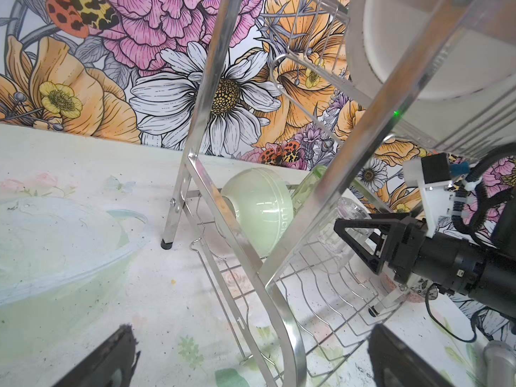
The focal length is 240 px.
Is the pale green bowl located at (256,193) more than 10 millimetres from where the gripper's forward line would pass? True or false? True
Along the image's horizontal axis, which side of the dish rack located at (322,317) do the jaws fall on? left
is the pale green bowl located at (256,193) down or up from the dish rack located at (322,317) in the frame up
